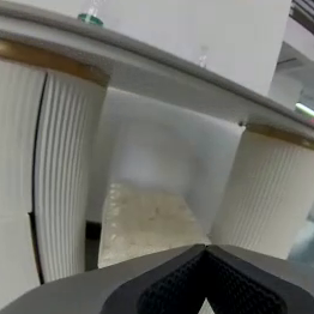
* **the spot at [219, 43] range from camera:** 67.8 centimeters.
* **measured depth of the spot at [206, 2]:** 62.3 centimeters.
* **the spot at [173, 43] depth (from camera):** 67.6 centimeters.
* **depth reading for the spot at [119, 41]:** 17.9 centimeters.
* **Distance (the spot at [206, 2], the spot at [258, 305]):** 94.3 centimeters.
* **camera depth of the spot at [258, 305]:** 6.0 centimeters.
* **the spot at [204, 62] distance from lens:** 70.3 centimeters.
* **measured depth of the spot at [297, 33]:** 178.0 centimeters.
